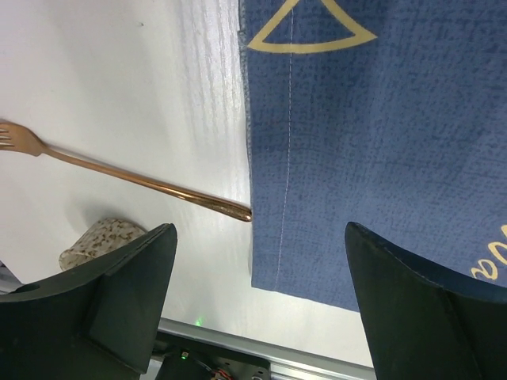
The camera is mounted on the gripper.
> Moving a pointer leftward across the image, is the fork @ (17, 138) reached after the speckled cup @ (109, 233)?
Yes.
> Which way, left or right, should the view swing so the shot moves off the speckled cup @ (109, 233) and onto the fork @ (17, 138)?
Left.
